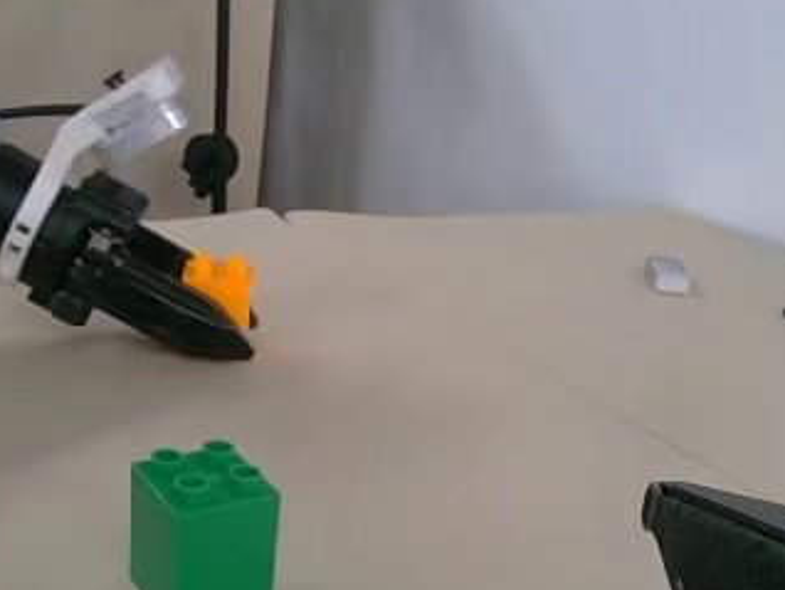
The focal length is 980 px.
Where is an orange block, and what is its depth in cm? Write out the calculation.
Pixel: (225, 282)
Edge pixels: (197, 255), (251, 299)
Span in pixels = sqrt((251 - 197)^2 + (299 - 255)^2) = 70 px
True span ≈ 3.2 cm
Distance = focal length * true span / span in pixels = 980 * 3.2 / 70 = 44.8 cm
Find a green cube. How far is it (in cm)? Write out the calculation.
Pixel: (203, 507)
Edge pixels: (132, 535), (275, 535)
Span in pixels = 275 - 132 = 143 px
True span ≈ 4.0 cm
Distance = focal length * true span / span in pixels = 980 * 4.0 / 143 = 27.4 cm
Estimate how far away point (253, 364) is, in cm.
45.0
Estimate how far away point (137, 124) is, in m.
0.413
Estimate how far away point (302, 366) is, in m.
0.453
